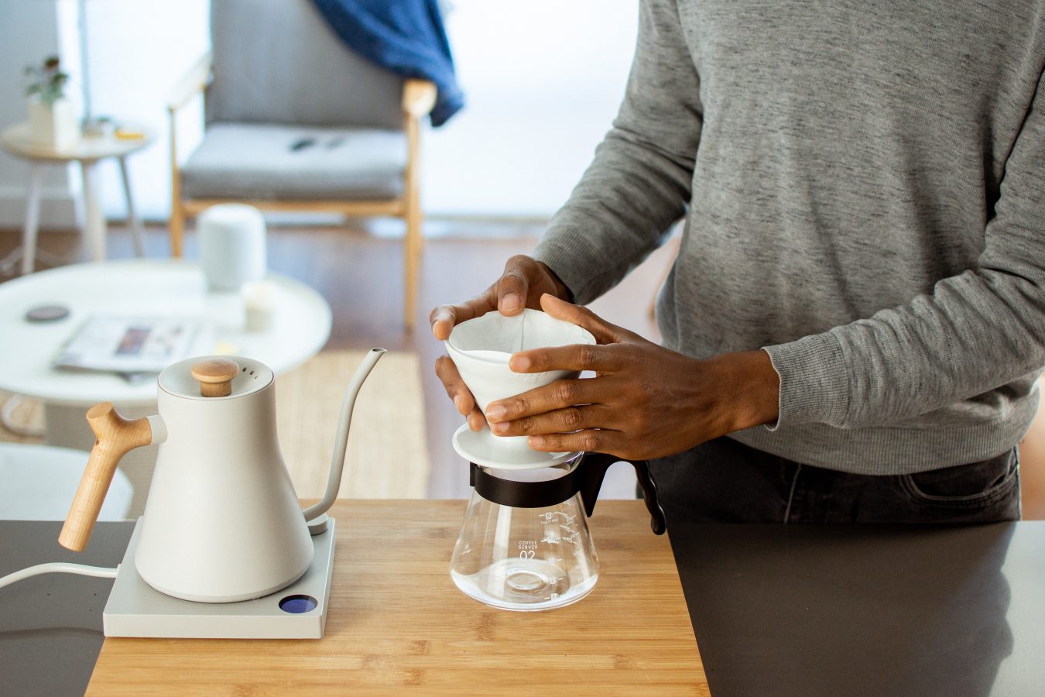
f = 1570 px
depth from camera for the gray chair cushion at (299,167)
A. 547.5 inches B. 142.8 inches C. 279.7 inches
B.

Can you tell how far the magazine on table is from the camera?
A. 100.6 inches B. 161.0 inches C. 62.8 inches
A.

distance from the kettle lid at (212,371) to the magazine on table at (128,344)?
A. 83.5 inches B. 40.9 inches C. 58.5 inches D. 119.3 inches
C.

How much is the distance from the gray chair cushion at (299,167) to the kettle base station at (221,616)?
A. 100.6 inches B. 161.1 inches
A.

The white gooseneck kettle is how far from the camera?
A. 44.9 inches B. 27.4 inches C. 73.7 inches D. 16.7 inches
A.

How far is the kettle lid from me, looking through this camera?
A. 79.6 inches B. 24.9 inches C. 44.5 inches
C.

